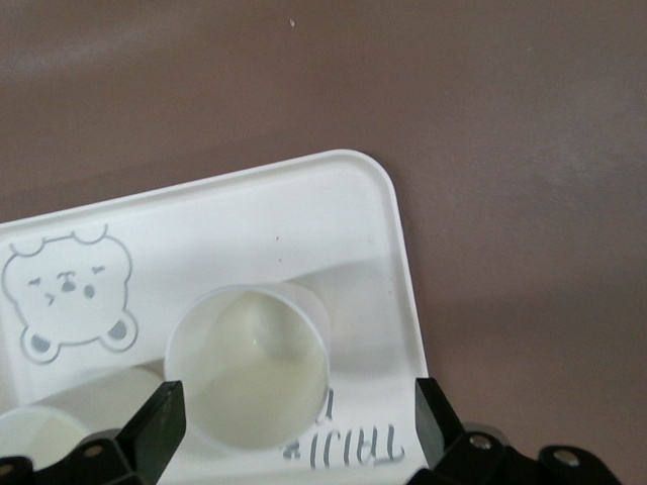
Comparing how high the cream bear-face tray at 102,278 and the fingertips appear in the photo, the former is higher.
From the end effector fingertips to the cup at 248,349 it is 3.8 in.
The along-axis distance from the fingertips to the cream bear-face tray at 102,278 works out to 4.6 in.
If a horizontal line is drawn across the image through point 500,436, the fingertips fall above it.
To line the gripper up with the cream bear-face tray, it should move 5.7 in to the left and 0.9 in up.
